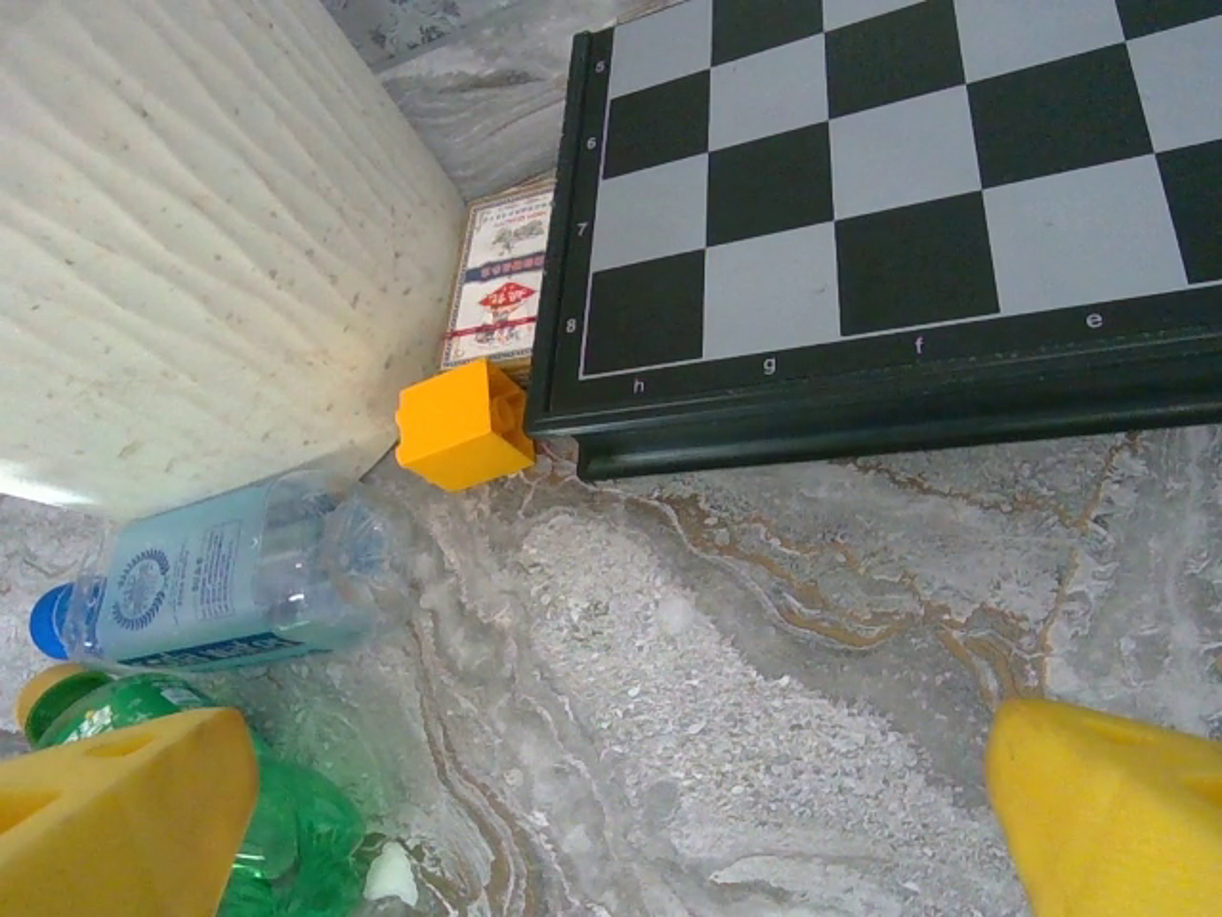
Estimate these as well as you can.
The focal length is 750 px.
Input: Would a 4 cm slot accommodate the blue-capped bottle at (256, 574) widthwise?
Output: nope
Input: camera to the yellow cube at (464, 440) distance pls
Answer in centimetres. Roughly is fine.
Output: 26 cm
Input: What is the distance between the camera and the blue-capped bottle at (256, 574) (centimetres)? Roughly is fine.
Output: 24 cm
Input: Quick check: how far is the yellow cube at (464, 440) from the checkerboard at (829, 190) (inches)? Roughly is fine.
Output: 6 in
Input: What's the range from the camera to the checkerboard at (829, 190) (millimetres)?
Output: 223 mm
